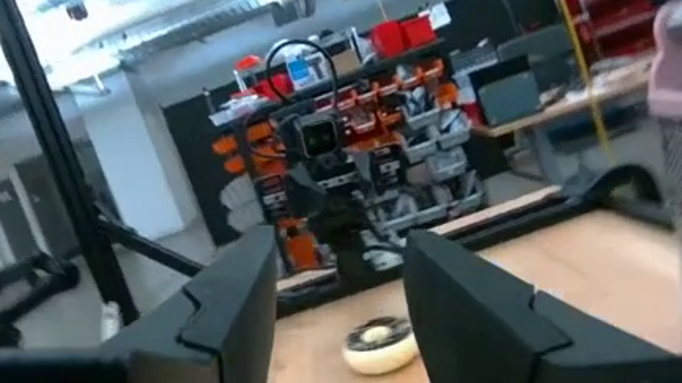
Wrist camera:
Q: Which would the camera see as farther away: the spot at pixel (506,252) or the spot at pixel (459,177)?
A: the spot at pixel (459,177)
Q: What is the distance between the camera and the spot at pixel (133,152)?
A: 4.7 m
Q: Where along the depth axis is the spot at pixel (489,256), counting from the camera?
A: 0.7 m
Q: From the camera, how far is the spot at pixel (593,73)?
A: 2.7 m
